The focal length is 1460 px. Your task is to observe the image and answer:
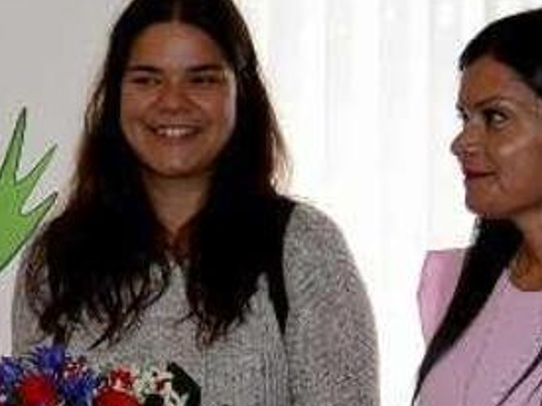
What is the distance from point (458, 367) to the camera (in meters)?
2.04

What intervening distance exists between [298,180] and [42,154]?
126 centimetres

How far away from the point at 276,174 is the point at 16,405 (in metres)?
0.69

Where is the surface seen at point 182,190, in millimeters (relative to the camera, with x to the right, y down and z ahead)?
(-140, -20, 2299)

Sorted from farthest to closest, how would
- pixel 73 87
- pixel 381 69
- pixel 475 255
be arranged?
pixel 381 69
pixel 73 87
pixel 475 255

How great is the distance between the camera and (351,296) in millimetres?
2158

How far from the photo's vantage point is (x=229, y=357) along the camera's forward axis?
6.90 feet

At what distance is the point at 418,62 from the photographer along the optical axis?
12.5 feet

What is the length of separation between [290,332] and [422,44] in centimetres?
180

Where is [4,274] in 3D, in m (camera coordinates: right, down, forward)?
(-0.52, 0.14, 2.79)

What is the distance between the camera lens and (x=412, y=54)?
12.5 feet

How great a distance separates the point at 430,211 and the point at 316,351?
5.65ft

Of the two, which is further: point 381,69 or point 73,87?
point 381,69

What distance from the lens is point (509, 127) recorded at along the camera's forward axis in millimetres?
1998

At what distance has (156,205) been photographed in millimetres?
2308

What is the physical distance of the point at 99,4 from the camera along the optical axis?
9.05 ft

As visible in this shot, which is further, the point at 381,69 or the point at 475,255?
the point at 381,69

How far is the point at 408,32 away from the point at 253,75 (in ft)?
5.02

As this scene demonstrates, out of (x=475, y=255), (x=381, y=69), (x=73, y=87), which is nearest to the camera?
(x=475, y=255)

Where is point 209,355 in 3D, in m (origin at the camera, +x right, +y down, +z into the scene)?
(-0.09, 0.22, 2.11)

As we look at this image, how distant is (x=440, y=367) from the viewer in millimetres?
2079

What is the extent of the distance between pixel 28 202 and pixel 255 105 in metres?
0.65
